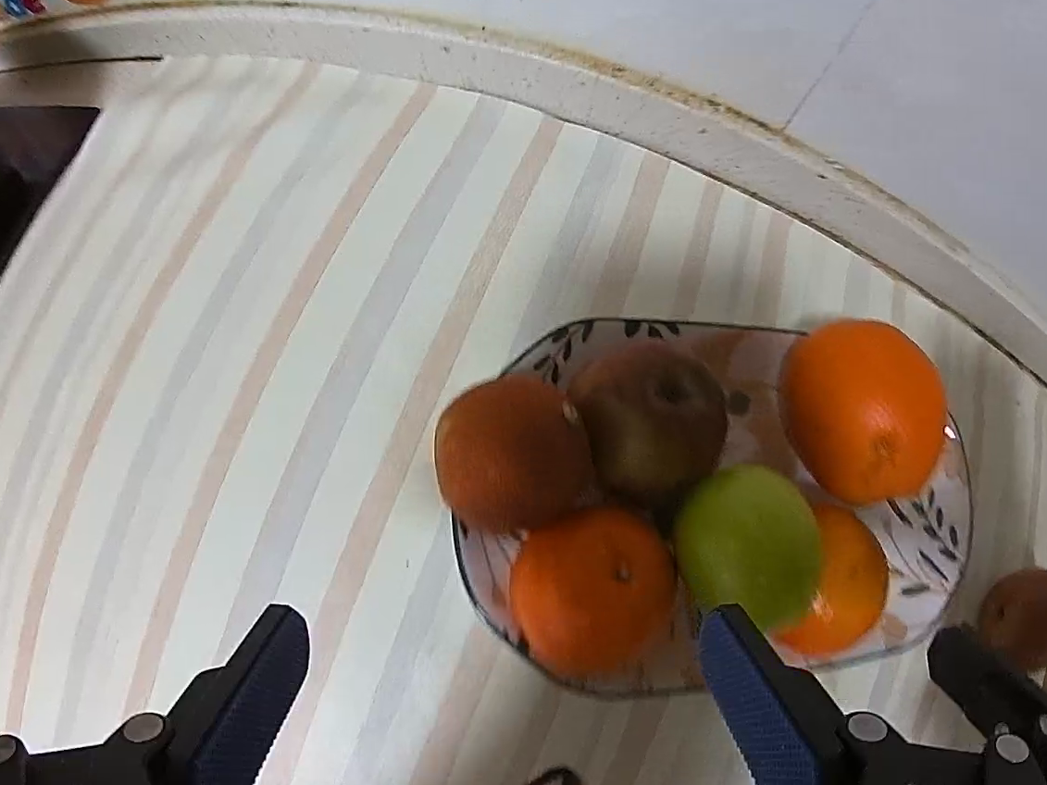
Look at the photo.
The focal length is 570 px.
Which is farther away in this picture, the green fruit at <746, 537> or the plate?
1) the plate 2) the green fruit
1
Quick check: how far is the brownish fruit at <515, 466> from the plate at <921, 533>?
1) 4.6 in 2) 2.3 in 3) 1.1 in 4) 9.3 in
4
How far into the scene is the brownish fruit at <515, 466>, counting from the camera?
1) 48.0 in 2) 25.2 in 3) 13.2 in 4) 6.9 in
4
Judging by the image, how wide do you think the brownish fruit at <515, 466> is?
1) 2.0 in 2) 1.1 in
1
